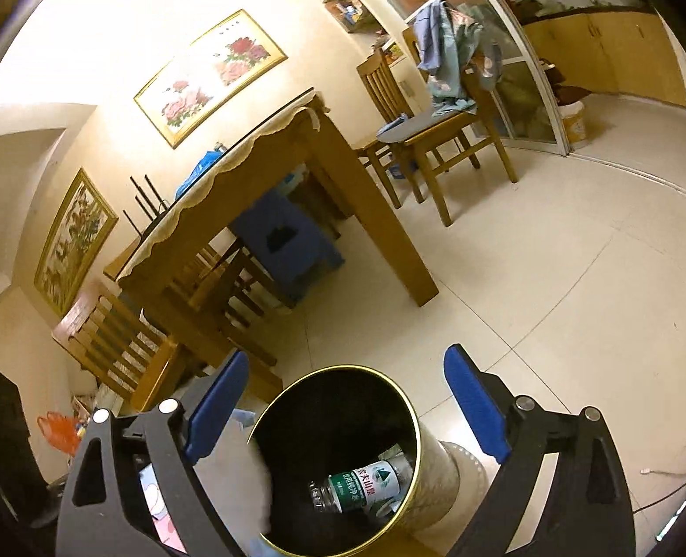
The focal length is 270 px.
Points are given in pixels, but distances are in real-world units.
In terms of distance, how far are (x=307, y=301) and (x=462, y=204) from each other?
0.95 metres

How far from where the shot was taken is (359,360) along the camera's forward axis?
3.044 feet

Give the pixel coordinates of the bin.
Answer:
(411, 426)

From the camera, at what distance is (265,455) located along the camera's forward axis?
0.995ft

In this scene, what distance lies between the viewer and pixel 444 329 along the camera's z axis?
0.79 m

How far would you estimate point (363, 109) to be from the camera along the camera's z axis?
1.94 metres

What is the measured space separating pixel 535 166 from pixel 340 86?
1625mm

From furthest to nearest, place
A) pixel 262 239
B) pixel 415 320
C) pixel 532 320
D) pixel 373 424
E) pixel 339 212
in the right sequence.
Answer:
pixel 339 212, pixel 262 239, pixel 415 320, pixel 532 320, pixel 373 424

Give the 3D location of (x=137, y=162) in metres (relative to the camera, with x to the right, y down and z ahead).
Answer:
(-1.784, -0.991, 1.660)

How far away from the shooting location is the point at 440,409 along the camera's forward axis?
61.5 centimetres

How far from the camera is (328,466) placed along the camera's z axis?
34.6 cm

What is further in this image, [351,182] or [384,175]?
[384,175]

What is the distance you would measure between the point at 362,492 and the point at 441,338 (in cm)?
57.7

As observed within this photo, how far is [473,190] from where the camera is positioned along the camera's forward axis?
4.025 feet

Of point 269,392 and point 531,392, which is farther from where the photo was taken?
point 269,392

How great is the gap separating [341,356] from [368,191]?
2.026 ft

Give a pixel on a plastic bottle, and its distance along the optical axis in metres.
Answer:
(363, 486), 0.292 metres

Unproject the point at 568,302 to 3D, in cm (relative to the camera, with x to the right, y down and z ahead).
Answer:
(61.7, 6.9, 54.5)

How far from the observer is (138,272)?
25.70 inches
